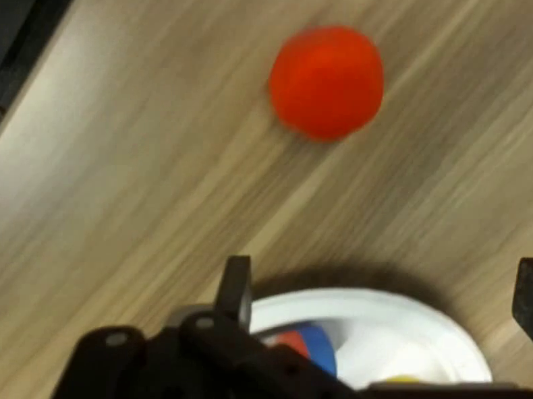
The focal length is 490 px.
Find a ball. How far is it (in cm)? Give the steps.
Location: (327, 83)
Endpoints: (268, 84), (383, 84)
Apparent size = 383 - 268 = 115 px
Actual size: about 4.5 cm
Depth = focal length * actual size / apparent size = 490 * 4.5 / 115 = 19.2 cm
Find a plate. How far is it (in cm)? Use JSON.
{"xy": [424, 337], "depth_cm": 26.9}
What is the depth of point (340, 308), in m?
0.249
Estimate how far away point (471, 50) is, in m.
0.223
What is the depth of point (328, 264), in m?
0.264
